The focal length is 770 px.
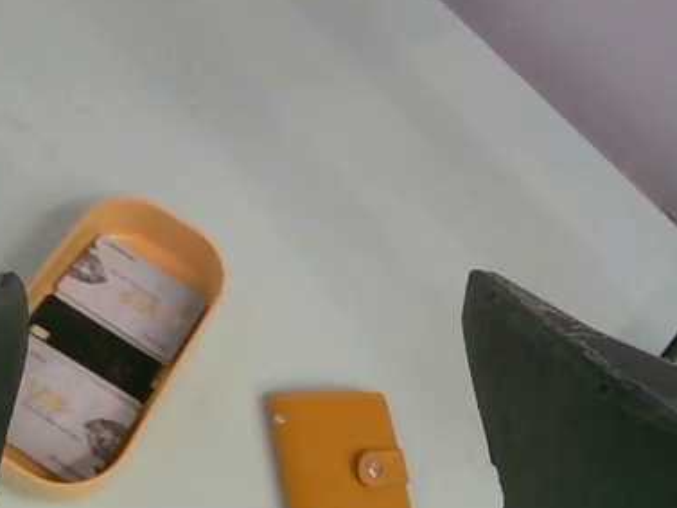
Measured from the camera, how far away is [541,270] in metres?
0.69

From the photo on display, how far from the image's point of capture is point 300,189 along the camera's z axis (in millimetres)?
617

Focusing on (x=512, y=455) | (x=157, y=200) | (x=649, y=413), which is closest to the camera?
(x=649, y=413)

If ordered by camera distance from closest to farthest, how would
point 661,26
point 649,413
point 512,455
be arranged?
point 649,413, point 512,455, point 661,26

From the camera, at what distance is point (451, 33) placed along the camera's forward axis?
2.683ft

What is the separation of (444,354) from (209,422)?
0.637 feet

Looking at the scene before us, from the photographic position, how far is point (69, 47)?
0.59 metres

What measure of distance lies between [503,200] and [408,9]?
24.1cm

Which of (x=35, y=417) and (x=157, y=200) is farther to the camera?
(x=157, y=200)

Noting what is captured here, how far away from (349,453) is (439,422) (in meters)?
0.09

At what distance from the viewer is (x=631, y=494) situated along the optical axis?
0.09 meters

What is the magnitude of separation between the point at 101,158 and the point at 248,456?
23.7cm

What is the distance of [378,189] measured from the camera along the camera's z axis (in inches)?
25.71

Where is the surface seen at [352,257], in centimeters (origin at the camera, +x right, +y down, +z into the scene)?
(0.9, 0.2, 60.4)

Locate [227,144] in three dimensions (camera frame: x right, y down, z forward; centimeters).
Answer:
(-9.1, -8.8, 60.9)

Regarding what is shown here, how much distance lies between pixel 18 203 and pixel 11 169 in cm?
2.8

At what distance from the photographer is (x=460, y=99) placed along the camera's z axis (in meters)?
0.76

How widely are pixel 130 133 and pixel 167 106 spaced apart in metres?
0.05

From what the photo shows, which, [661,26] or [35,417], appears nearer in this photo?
[35,417]

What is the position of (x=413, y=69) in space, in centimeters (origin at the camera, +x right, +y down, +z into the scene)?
(7.2, -18.3, 76.0)

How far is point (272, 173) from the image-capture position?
2.015 feet

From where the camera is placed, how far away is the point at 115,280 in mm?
495

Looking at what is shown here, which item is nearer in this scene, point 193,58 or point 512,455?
point 512,455
